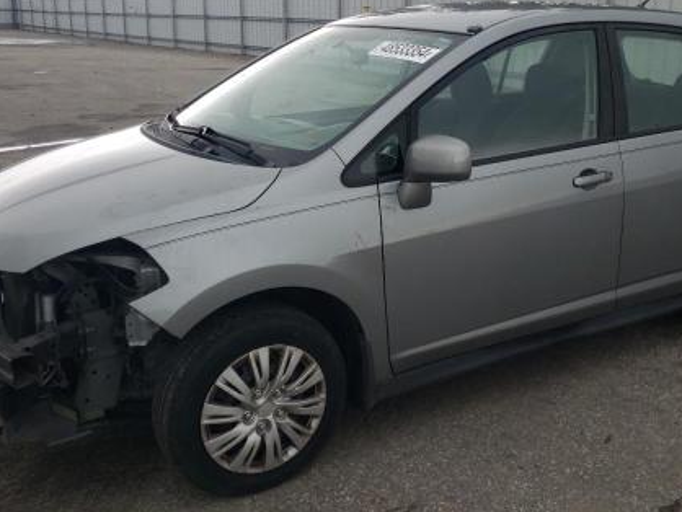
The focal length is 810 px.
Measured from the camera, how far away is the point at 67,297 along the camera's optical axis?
2.77 metres

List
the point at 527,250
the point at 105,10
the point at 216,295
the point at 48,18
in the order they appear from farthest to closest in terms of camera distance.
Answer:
the point at 48,18, the point at 105,10, the point at 527,250, the point at 216,295

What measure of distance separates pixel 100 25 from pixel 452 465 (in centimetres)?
4224

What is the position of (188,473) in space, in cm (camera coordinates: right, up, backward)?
(-52, -74, -282)

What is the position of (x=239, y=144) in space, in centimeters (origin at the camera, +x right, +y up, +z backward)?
(-40, 44, -324)

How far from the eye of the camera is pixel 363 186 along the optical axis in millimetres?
2944

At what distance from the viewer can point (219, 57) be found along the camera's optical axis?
27984mm

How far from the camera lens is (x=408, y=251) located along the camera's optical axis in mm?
3015

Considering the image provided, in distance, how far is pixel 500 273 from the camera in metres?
3.26

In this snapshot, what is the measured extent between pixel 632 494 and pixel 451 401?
3.04 ft

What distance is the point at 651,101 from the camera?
371 cm

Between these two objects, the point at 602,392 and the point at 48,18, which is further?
the point at 48,18

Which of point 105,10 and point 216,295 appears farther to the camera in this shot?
point 105,10

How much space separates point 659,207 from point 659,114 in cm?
45

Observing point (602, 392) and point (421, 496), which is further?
point (602, 392)

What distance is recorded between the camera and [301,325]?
2852 mm

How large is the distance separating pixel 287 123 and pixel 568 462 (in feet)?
5.75

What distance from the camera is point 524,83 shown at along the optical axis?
133 inches

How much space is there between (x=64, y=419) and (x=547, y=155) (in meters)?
2.11

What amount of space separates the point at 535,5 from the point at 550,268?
1245 mm

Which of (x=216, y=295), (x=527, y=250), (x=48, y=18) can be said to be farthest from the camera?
(x=48, y=18)

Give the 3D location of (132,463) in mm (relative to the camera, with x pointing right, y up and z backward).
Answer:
(-793, -795, -3194)

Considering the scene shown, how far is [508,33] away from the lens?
3317 millimetres
